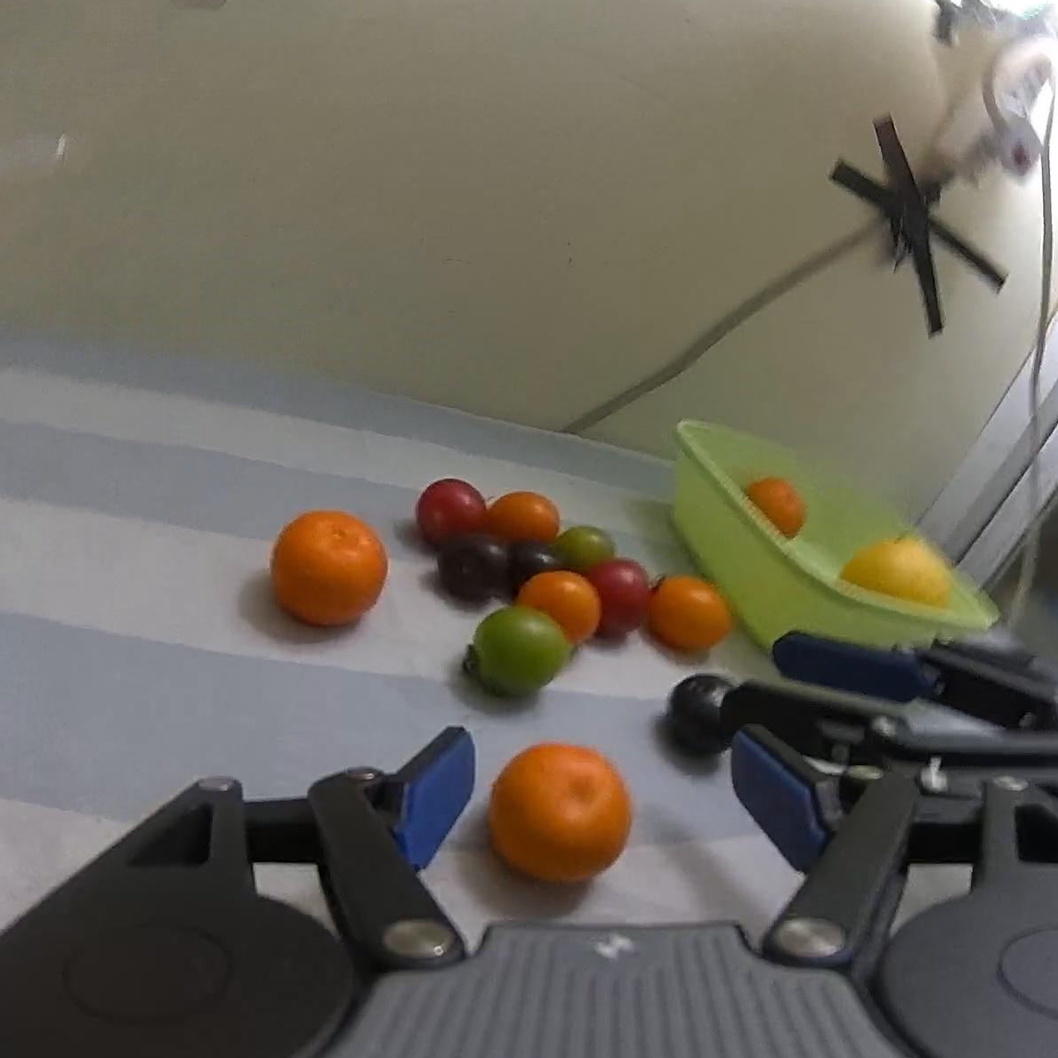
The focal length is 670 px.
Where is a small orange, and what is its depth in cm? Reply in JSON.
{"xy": [560, 812], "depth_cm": 15.1}
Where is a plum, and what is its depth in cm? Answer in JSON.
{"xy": [698, 712], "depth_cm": 22.6}
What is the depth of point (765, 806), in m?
0.121
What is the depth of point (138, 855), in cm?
6.6
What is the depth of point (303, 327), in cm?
35.0
